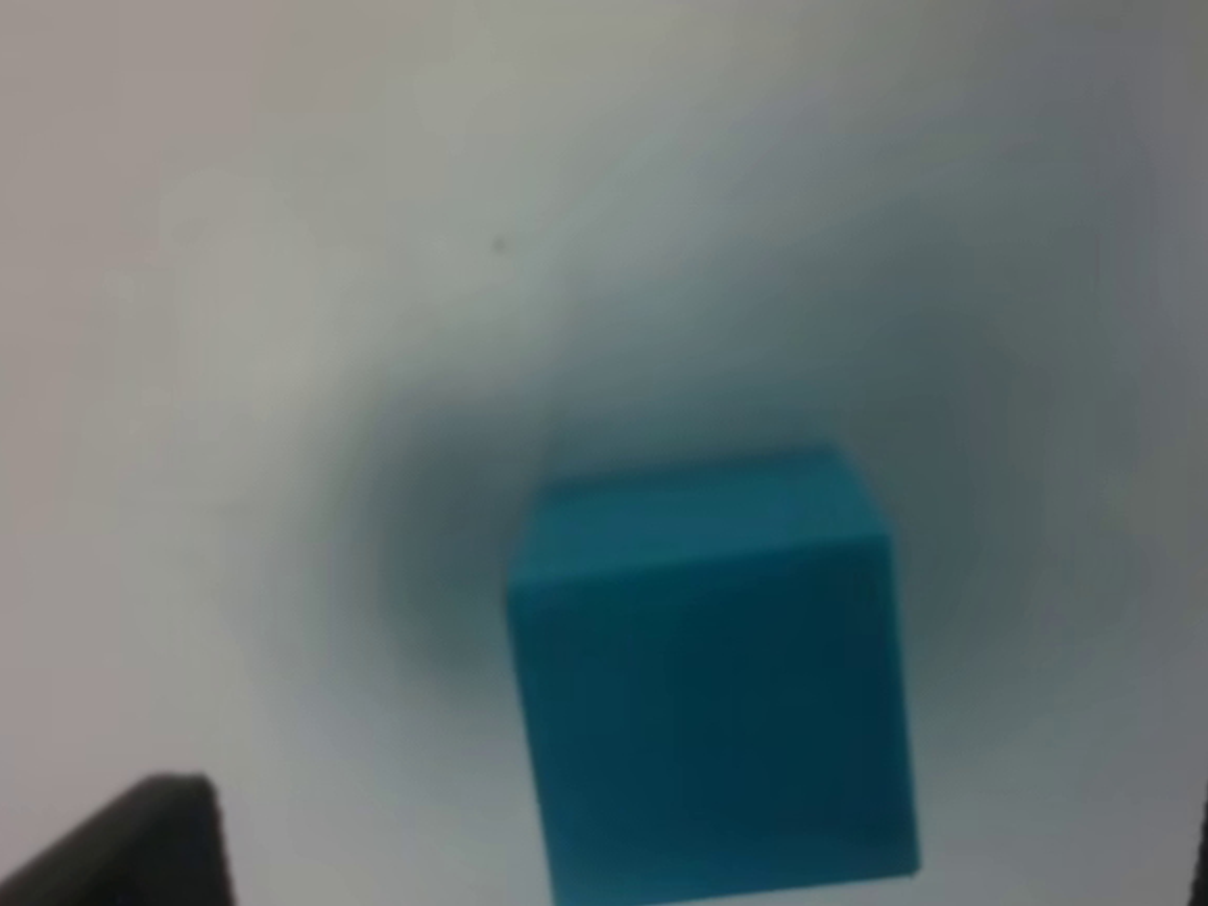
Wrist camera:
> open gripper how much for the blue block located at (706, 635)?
3.7 centimetres.
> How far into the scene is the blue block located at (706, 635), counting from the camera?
12.4 centimetres.
